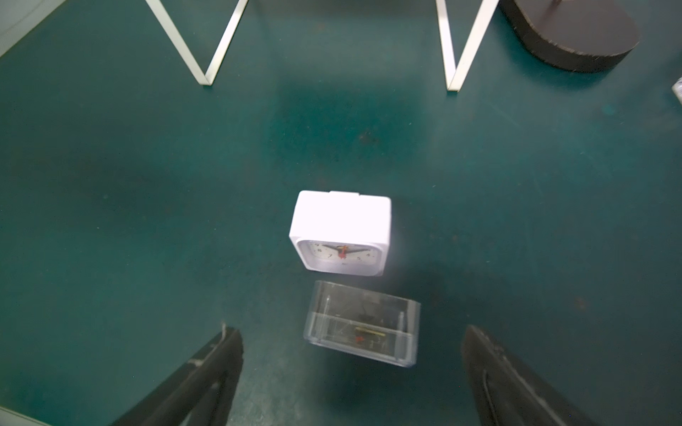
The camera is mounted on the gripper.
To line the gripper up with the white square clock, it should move 1 cm to the left and 1 cm up.
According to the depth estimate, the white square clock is 14 cm from the camera.
